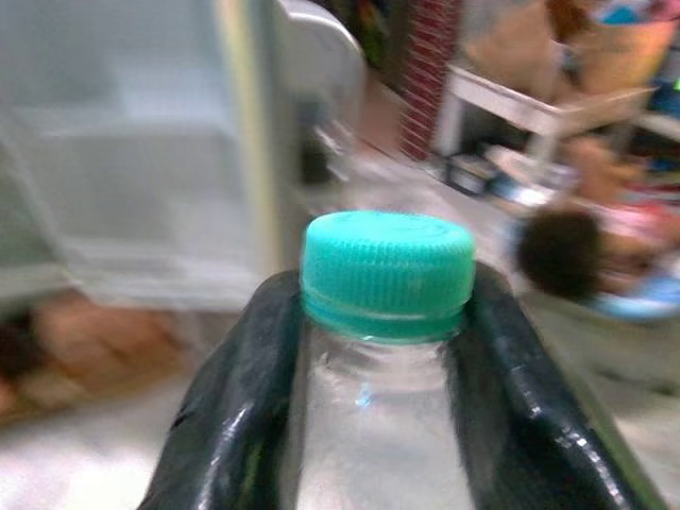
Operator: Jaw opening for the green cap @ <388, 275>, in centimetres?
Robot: Approx. 3.0 centimetres
